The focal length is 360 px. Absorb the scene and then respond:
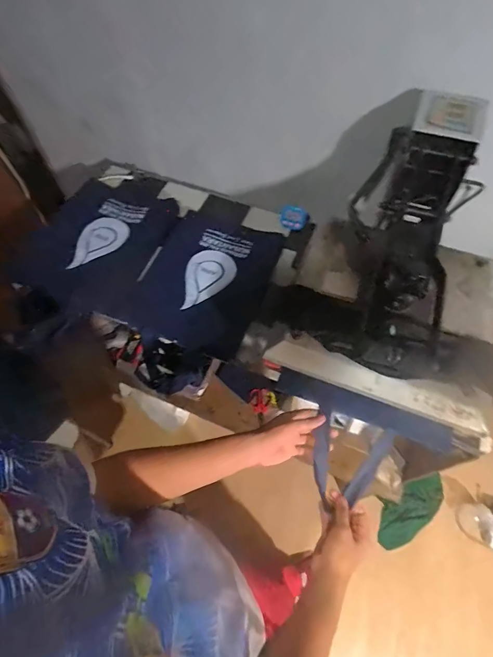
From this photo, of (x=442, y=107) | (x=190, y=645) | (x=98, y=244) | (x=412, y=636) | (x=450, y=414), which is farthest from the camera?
(x=412, y=636)

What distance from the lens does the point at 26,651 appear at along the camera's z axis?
0.676 feet

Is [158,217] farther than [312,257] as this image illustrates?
Yes

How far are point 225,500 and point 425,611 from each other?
886 mm

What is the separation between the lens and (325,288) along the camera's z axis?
0.722 metres

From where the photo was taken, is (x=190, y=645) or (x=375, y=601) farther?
(x=375, y=601)

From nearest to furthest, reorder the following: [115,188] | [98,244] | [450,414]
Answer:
[450,414]
[98,244]
[115,188]

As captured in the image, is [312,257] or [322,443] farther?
[312,257]

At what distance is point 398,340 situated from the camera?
2.100ft

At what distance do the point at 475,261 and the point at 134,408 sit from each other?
1290 millimetres

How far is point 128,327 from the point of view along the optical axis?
4.075 ft

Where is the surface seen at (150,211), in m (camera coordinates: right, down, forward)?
(-0.275, -0.337, 1.032)

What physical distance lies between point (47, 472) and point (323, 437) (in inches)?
16.34

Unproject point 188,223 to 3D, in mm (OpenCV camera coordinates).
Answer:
(-171, -311, 1063)

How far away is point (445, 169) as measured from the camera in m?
0.735

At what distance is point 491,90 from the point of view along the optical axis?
91.0cm

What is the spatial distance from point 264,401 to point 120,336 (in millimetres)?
551

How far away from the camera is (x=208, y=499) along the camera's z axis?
114.9cm

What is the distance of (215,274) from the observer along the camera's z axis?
3.127 ft

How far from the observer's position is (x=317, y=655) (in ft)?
1.422

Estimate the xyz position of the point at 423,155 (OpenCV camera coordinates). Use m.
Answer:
(0.355, -0.348, 0.724)

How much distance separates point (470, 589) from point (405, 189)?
1.400m

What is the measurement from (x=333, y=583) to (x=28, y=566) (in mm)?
406
